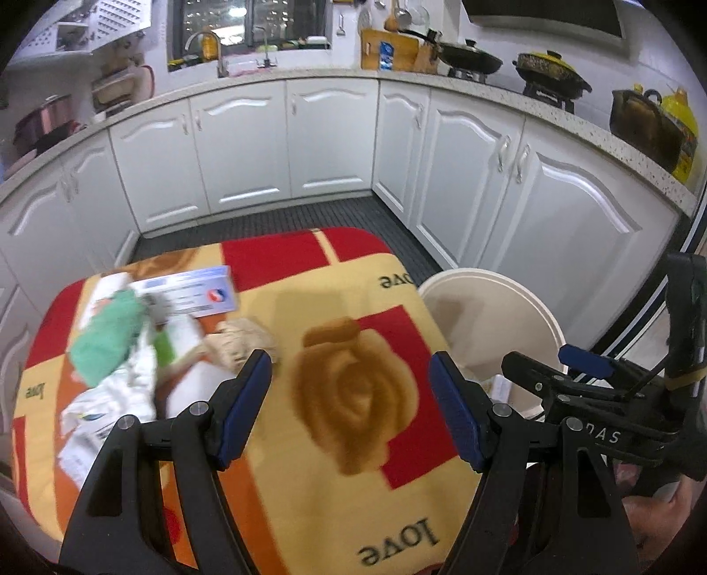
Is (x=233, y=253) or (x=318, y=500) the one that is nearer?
(x=318, y=500)

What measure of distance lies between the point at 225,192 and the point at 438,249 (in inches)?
42.84

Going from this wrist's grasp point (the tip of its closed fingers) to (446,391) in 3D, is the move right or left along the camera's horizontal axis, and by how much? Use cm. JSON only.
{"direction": "right", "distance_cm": 3.6}

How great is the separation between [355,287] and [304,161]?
122.2 centimetres

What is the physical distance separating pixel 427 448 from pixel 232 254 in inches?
12.22

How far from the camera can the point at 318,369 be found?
226 millimetres

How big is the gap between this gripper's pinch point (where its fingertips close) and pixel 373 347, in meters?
0.117

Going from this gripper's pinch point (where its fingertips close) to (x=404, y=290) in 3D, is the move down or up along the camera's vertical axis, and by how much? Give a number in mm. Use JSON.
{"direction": "up", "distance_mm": 34}

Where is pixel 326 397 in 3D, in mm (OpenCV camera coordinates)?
(-19, 87, 208)

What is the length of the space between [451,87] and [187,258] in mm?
873

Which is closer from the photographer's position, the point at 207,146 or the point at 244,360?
the point at 244,360

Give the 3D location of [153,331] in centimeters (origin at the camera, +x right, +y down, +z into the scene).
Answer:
(-18.9, 3.9, 21.0)

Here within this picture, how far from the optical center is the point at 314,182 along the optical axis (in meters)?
1.400

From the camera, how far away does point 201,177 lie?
1145 millimetres

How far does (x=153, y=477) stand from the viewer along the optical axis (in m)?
0.052

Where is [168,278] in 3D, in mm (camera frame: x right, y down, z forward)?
(-184, -11, 232)

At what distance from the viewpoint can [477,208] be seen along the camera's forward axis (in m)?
0.774

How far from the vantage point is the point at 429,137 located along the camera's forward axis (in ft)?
2.904

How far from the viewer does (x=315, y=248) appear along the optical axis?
1.123ft

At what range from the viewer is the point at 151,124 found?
84.3cm

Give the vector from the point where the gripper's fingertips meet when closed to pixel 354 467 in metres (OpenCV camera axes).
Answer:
(0.004, 0.094, 0.038)

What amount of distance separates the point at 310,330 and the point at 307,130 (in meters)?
1.249

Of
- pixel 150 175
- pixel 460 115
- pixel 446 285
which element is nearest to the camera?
pixel 446 285

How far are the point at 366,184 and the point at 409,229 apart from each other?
1.529ft

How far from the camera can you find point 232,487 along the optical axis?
0.483ft

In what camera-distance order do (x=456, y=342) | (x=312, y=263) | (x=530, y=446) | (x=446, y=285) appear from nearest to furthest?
1. (x=530, y=446)
2. (x=312, y=263)
3. (x=446, y=285)
4. (x=456, y=342)
